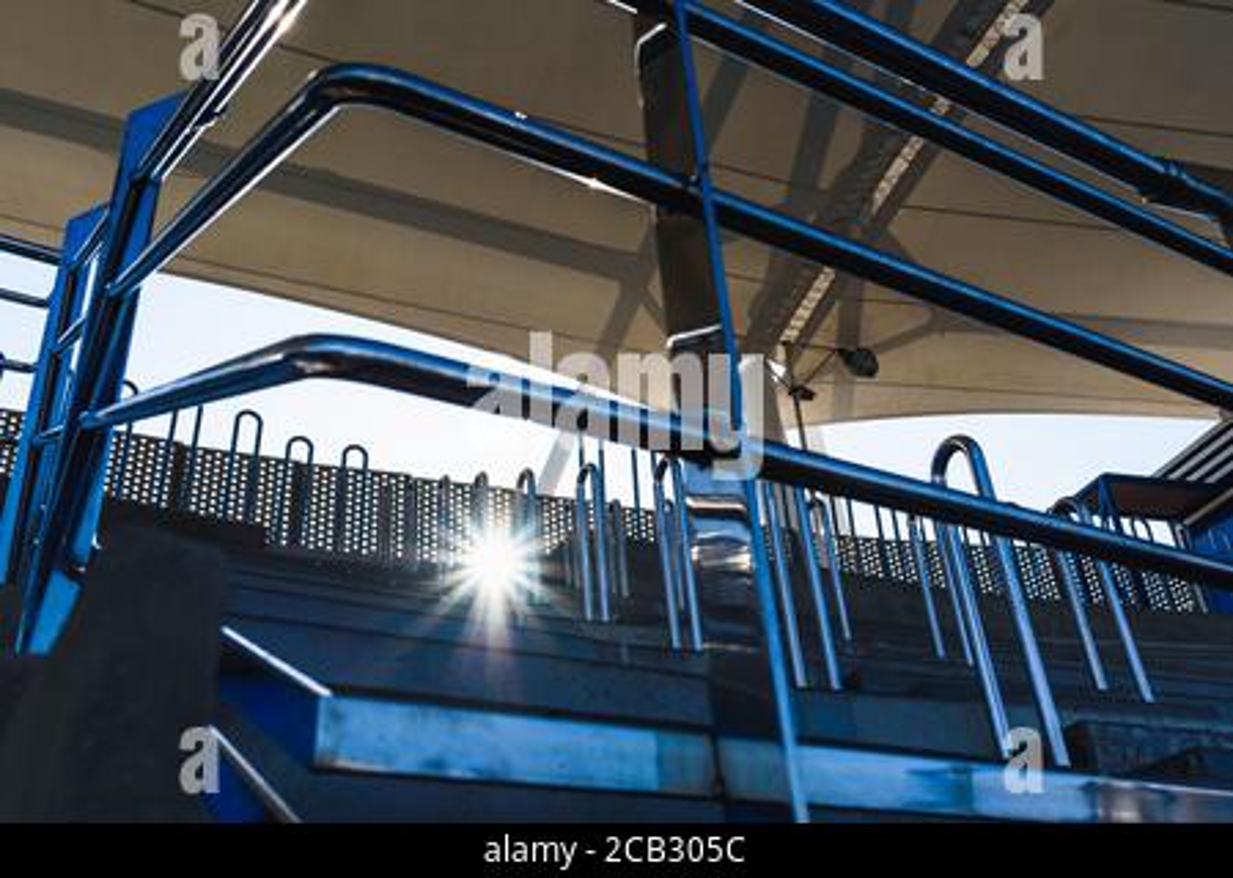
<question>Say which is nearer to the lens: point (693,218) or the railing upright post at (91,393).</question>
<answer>Point (693,218)</answer>
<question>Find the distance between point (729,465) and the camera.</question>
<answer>2.53 metres</answer>
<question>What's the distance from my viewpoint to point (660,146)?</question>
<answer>2.87 metres</answer>
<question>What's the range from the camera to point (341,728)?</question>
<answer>2.41 metres</answer>
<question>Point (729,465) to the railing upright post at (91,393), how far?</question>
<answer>1.49 metres</answer>
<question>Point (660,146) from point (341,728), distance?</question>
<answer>1.20 metres</answer>
